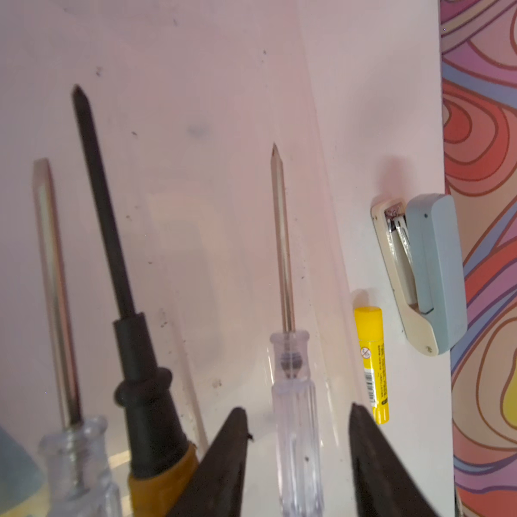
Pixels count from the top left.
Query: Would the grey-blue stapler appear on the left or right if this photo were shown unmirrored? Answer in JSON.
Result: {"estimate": "right"}
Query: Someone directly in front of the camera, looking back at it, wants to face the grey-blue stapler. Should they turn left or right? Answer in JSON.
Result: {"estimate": "left"}
